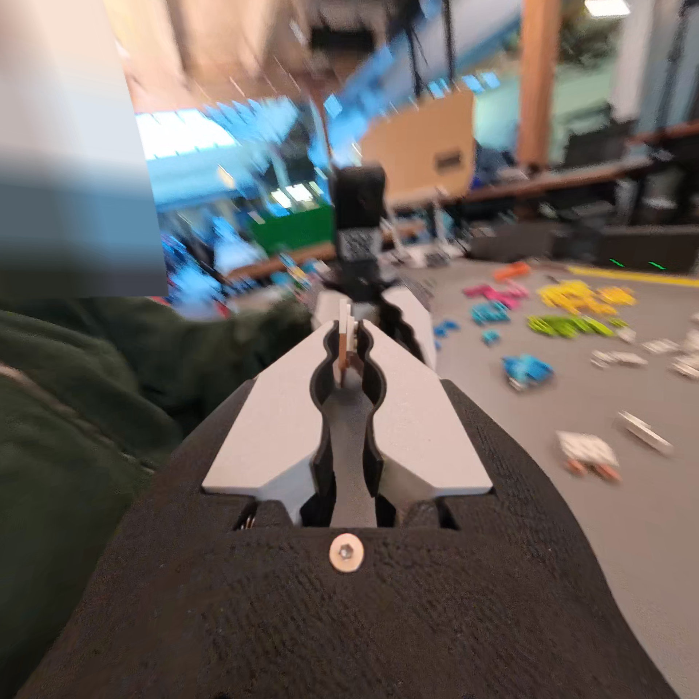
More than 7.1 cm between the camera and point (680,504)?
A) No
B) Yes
B) Yes
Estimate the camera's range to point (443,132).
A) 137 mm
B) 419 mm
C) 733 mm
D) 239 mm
C) 733 mm
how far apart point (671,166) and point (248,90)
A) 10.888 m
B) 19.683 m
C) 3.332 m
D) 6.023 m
D) 6.023 m
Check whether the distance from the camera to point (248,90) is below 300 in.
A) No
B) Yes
B) Yes
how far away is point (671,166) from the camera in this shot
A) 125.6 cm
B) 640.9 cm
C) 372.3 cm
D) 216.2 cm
A) 125.6 cm
